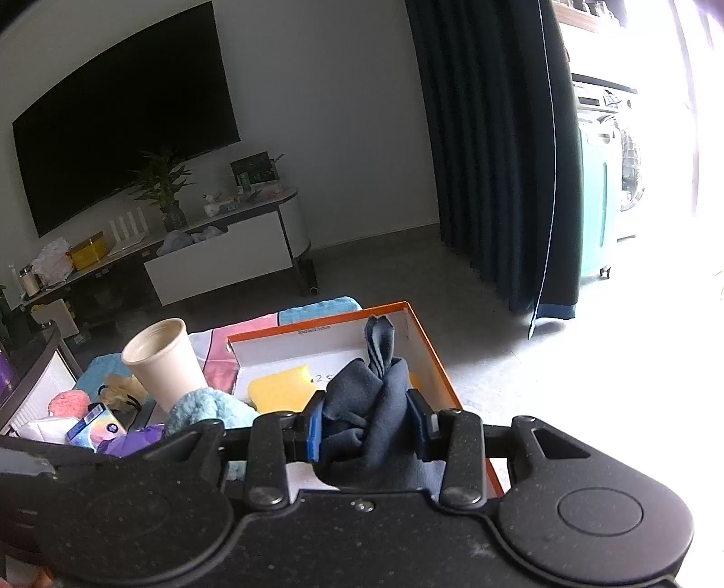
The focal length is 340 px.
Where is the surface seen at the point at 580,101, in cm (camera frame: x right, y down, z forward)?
(90.9, -91.2, 98.0)

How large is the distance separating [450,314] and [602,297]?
601mm

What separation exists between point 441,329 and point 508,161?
0.562 metres

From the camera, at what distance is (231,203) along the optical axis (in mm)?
1233

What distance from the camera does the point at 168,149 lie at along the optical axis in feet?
3.898

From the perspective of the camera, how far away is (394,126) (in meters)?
1.384

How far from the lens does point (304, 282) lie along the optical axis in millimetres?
1459

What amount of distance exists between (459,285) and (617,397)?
2.381ft

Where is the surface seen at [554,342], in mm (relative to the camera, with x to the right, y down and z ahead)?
(569, 73, 902)

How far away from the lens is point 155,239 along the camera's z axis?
1226 millimetres

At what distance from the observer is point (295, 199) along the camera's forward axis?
130.4 cm

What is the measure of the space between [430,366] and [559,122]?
73.9 centimetres

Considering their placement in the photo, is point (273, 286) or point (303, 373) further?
point (273, 286)

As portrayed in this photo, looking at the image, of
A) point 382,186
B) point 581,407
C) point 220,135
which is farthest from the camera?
point 382,186

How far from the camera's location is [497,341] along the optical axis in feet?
3.147

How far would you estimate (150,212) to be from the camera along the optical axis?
1331 millimetres

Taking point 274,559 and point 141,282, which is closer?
point 274,559

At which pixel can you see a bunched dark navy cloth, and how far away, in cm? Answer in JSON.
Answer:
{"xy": [366, 416], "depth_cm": 11.6}

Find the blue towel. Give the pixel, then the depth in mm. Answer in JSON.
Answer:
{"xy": [208, 407], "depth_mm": 156}
